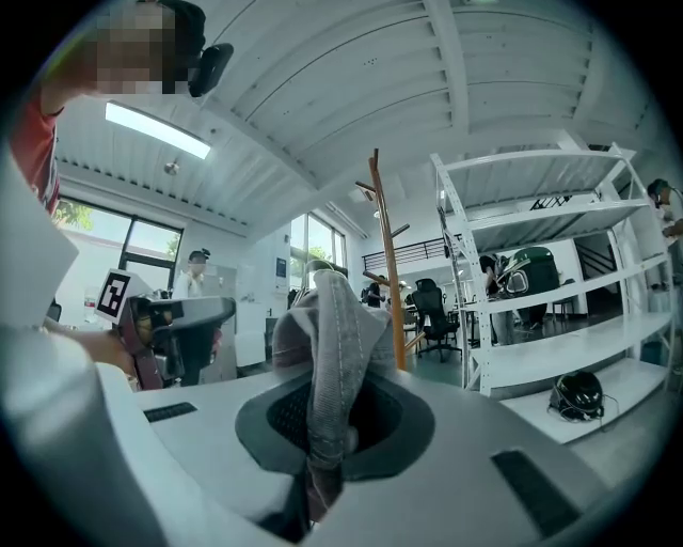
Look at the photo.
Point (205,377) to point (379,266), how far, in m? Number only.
6.97

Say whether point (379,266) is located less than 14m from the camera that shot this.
Yep.

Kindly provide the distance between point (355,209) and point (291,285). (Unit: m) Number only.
3.98

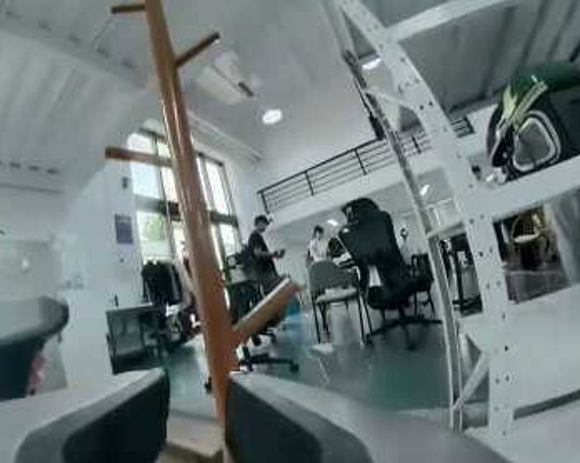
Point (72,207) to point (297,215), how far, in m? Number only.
5.63

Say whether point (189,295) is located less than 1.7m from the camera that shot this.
Nope.

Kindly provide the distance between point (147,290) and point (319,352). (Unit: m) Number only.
2.50

